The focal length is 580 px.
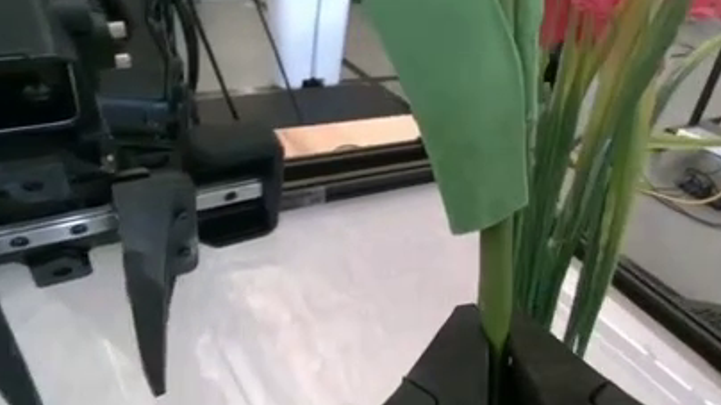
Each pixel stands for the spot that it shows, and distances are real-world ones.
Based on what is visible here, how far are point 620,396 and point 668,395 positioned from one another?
1.462 ft

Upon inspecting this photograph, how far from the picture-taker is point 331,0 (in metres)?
3.125

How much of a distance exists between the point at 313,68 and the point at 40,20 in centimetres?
317.2

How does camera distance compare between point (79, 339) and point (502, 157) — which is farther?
point (79, 339)

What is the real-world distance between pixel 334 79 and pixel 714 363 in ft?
10.149

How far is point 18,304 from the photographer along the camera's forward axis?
46.4cm

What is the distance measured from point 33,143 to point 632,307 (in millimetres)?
496

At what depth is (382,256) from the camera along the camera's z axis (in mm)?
558

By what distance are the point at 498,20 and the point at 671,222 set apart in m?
2.799

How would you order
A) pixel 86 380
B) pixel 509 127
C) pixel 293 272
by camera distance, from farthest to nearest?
1. pixel 293 272
2. pixel 86 380
3. pixel 509 127

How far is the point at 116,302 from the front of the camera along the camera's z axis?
474mm

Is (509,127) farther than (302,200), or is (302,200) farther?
(302,200)

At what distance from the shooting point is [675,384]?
0.440 meters

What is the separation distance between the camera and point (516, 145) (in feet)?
0.268

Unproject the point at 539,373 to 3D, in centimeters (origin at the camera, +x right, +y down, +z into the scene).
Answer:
(2.4, 2.3, 7.2)

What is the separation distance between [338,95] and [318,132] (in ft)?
8.269

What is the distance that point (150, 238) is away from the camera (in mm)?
227

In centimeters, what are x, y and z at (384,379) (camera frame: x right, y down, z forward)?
(1.9, 13.3, 42.7)

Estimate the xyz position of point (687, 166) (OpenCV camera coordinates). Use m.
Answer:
(1.803, -0.202, 2.972)

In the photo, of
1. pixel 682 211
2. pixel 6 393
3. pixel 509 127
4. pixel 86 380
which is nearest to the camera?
pixel 509 127

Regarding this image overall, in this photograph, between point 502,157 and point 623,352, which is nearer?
point 502,157

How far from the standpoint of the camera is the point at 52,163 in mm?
230

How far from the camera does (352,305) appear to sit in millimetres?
494
